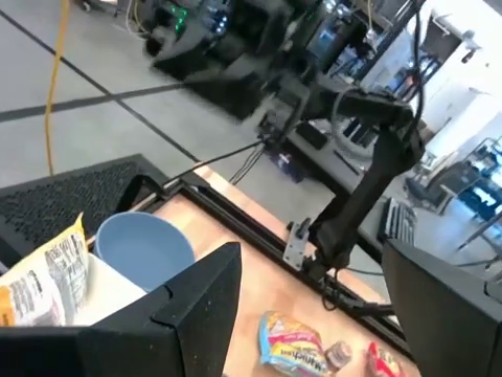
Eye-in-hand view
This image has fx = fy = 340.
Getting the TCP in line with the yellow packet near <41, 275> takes ten inches left and five inches down.
